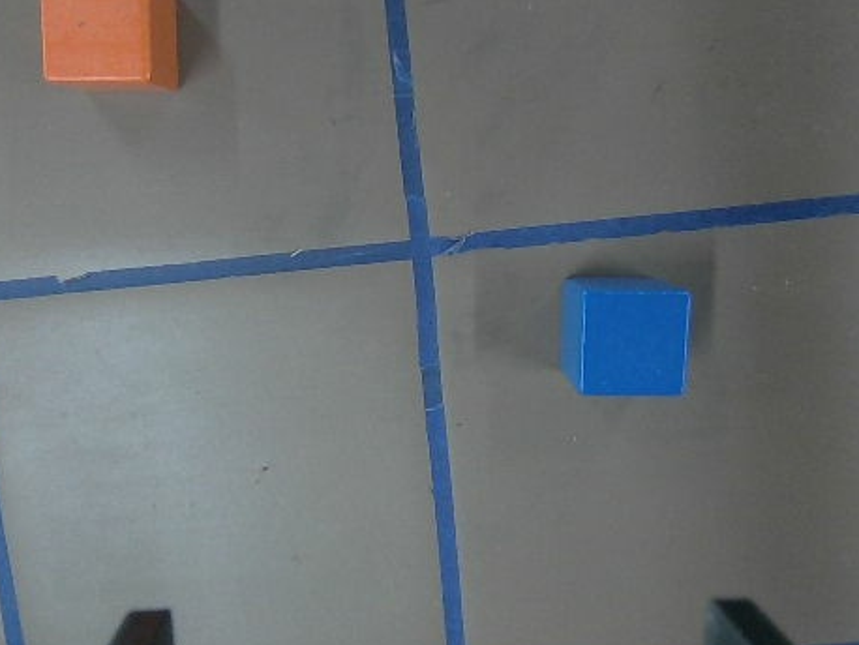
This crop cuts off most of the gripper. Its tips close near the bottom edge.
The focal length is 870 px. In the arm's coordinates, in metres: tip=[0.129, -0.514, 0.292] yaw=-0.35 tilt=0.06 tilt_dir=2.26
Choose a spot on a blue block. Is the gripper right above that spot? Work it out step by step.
Blue block: at (625, 327)
Spot straight below the gripper: (422, 372)
Gap right in the image: about 0.092 m
Gap up in the image: about 0.027 m
Image right, in the arm's axes = (cos(yaw), sin(yaw)) = (cos(-0.35), sin(-0.35)) = (0.939, -0.343)
Image up, in the arm's axes = (-sin(yaw), cos(yaw)) = (0.343, 0.939)
Move = gap right * image right + gap up * image up = 0.092 * (0.939, -0.343) + 0.027 * (0.343, 0.939) = (0.096, -0.006) m
Goal = tip + move = (0.129, -0.514) + (0.096, -0.006) = (0.225, -0.520) m
Length of the move = sqrt(0.096^2 + (-0.006)^2) = 0.096 m
Lined up (within 0.02 m)? 0.096 >= 0.02, so no
